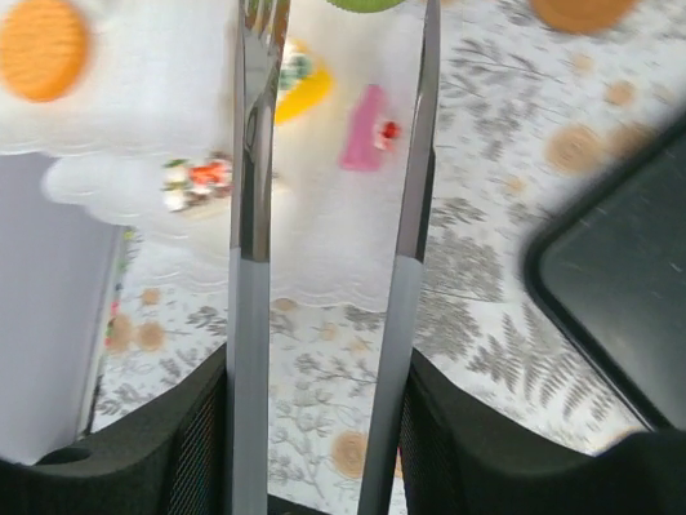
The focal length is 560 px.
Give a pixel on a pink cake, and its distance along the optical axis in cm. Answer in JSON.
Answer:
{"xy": [366, 131], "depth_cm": 45.6}

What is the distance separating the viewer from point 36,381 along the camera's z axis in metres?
0.520

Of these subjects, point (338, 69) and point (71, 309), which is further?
point (71, 309)

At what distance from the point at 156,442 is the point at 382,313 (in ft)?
1.296

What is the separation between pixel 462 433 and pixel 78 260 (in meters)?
0.539

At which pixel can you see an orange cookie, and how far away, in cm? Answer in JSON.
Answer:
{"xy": [43, 48], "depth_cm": 24.7}

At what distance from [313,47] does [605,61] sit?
24.8 cm

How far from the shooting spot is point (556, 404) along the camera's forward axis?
16.81 inches

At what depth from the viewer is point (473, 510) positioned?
0.071 meters

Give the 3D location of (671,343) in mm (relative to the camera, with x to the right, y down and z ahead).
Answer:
(243, 64, 411)

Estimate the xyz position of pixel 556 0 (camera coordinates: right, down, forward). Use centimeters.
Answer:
(17.0, -20.4, 45.0)

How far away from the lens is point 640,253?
42.2cm

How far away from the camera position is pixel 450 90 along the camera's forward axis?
0.470 m

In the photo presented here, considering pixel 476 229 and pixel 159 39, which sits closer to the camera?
pixel 159 39

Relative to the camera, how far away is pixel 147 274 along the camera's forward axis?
52.5cm

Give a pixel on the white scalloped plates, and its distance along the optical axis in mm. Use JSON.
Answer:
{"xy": [156, 90], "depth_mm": 239}

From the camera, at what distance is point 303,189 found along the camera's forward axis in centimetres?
35.3

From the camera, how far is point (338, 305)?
478mm

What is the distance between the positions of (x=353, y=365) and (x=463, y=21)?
304mm

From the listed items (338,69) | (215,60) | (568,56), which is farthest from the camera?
(568,56)
